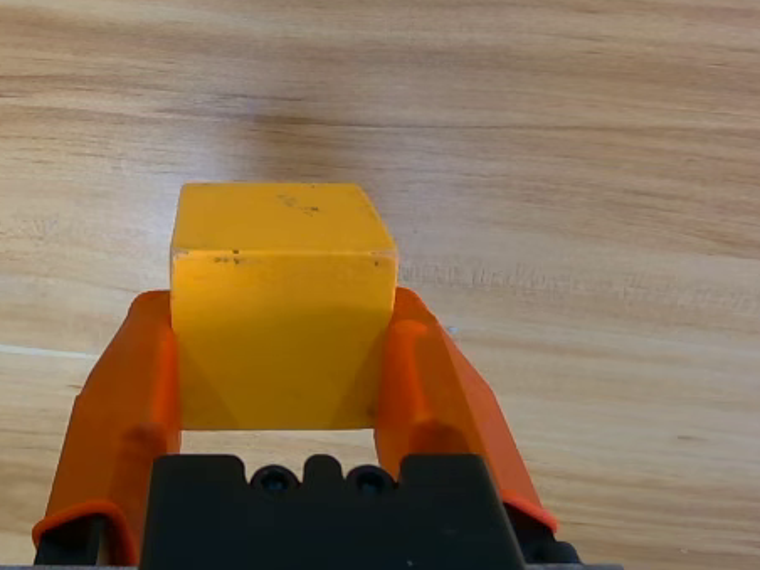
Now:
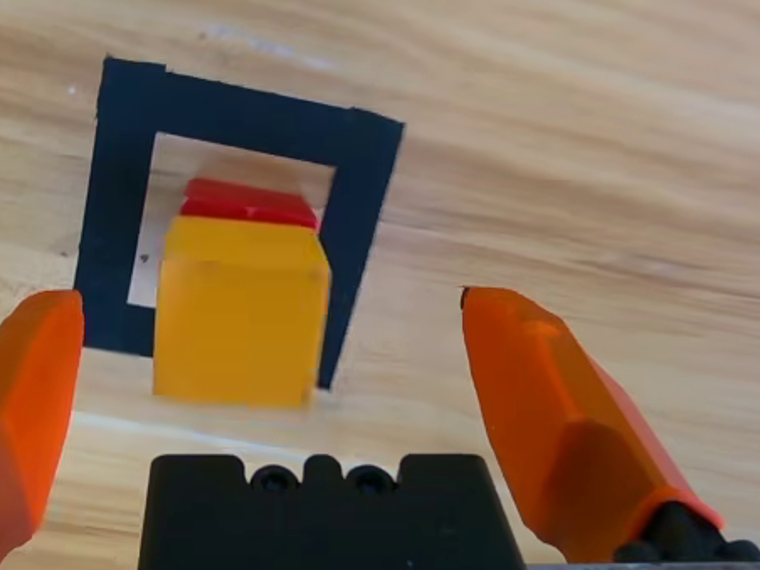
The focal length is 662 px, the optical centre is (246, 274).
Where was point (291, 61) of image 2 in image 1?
out of view
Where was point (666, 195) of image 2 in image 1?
[235, 23]
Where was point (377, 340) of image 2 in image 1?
out of view
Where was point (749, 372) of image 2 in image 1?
[393, 213]
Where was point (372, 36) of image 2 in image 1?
out of view
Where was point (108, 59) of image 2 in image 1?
out of view
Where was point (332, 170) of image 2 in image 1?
out of view
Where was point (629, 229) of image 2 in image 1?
[206, 66]
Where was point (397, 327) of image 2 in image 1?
[3, 202]
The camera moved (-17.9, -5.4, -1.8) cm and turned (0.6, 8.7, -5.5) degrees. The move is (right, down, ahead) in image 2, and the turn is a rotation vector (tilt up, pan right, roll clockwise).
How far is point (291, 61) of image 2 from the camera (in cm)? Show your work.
In image 1: out of view, so can't triangulate
Depth ≈ 21.7 cm
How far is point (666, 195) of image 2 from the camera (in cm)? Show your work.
In image 1: (235, 23)
Lens distortion: small
With the camera's turn undone = (235, 23) rotated by (-0.6, -8.7, 5.5) degrees = (158, 23)
Parallax in x = 158 - 666 = -508 px
Pixels from centre = 158 - 246 = -88 px
Depth = (focal length * move right - pixels from centre * move ahead) / parallax = (662 * (-17.9) - (-88) * (-1.8)) / (-508) = (-11849.8 - 158.4) / (-508) = -12008.2 / (-508) = 23.6 cm
